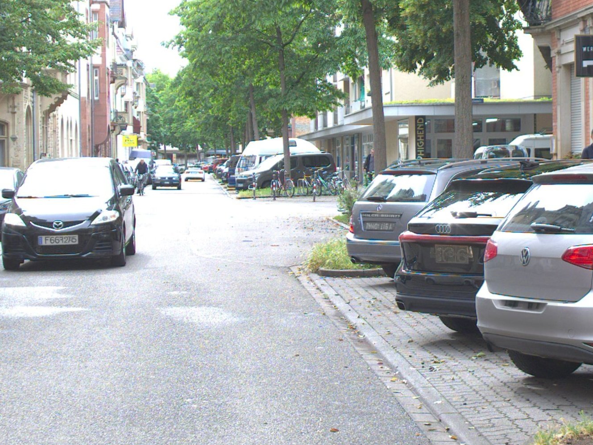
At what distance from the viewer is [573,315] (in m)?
8.94

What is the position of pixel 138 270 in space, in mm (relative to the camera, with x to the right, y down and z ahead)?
(-2170, 660, 21051)

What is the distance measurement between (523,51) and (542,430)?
143 feet

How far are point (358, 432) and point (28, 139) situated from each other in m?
52.8

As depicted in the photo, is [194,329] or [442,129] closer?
[194,329]

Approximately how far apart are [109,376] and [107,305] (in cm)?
524

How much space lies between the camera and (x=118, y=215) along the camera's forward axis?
22.0 m

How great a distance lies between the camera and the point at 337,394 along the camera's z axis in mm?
10194

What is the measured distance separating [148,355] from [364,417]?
3381 mm

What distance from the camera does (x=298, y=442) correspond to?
27.6 feet

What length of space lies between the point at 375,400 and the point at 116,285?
370 inches

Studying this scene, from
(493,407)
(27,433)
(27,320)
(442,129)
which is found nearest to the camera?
(27,433)

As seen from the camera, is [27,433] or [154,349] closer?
[27,433]

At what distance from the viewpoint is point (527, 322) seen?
9.38 m

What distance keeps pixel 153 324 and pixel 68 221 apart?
303 inches

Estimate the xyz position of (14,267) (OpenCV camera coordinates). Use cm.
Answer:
(-418, 66, 2269)

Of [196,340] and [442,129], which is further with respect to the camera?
[442,129]

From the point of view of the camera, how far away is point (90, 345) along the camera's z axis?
12.9 m

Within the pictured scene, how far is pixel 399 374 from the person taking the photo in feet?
36.1

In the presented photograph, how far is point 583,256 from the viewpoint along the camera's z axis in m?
9.05

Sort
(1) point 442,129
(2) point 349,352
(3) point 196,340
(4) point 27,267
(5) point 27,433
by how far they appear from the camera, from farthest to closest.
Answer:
(1) point 442,129 > (4) point 27,267 > (3) point 196,340 > (2) point 349,352 > (5) point 27,433

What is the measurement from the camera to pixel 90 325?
1427 cm

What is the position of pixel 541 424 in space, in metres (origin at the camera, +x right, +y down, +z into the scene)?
(1.39, 1.14, 8.66)
